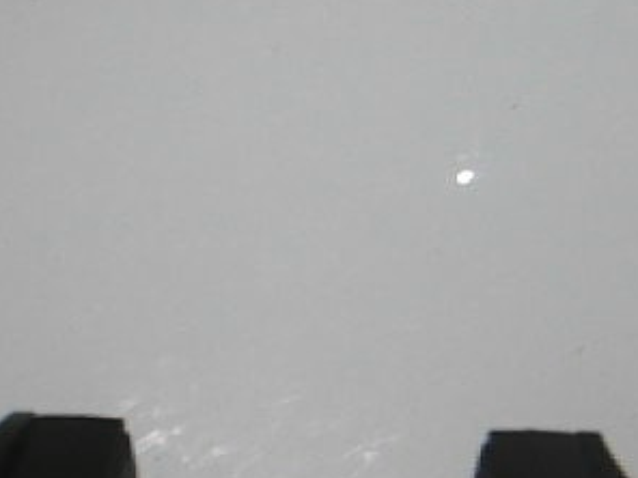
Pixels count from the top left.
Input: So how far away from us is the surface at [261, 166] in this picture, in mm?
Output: 614 millimeters.
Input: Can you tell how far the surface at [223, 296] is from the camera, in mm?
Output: 530 millimeters.
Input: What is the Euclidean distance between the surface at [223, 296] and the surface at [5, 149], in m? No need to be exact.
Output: 0.20 meters.
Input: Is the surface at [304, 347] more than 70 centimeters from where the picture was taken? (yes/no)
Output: No.
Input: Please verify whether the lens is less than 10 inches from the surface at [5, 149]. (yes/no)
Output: No.
